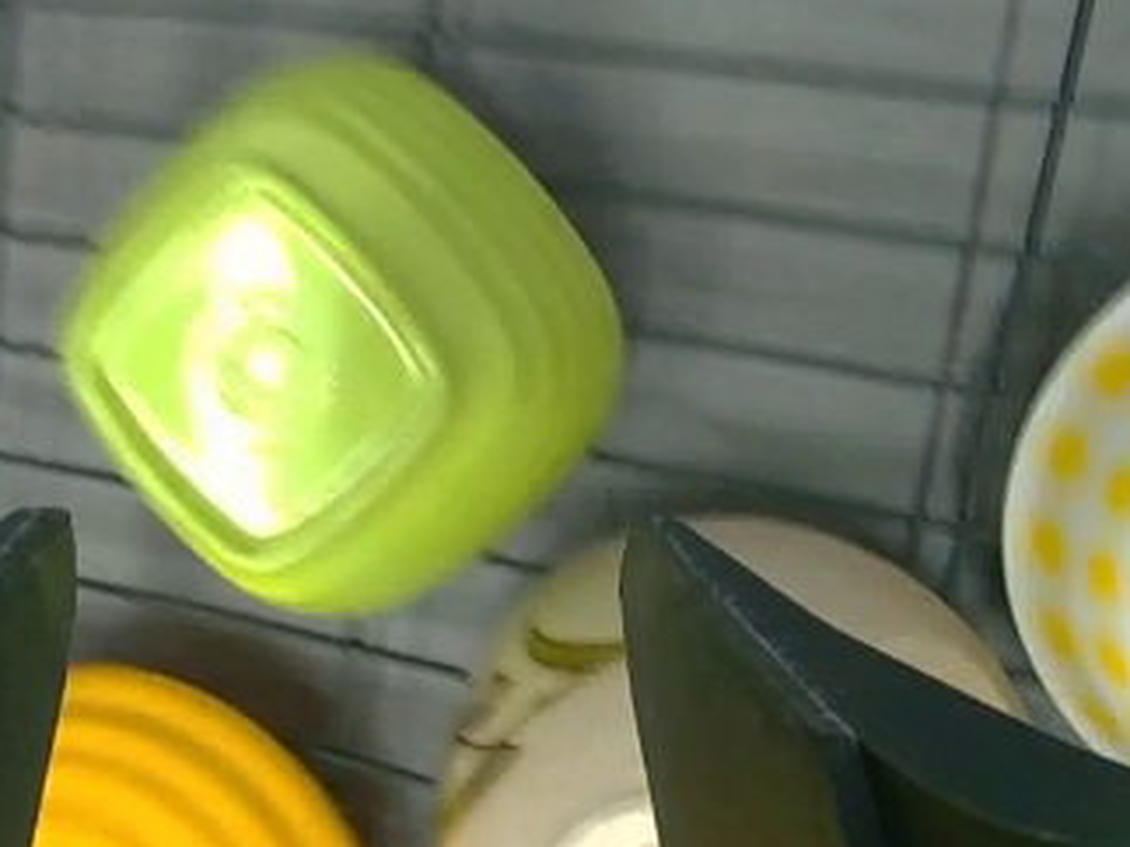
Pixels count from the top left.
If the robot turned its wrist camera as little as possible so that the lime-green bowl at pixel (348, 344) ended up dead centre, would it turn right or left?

left

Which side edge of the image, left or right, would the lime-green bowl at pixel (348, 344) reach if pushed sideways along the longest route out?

right

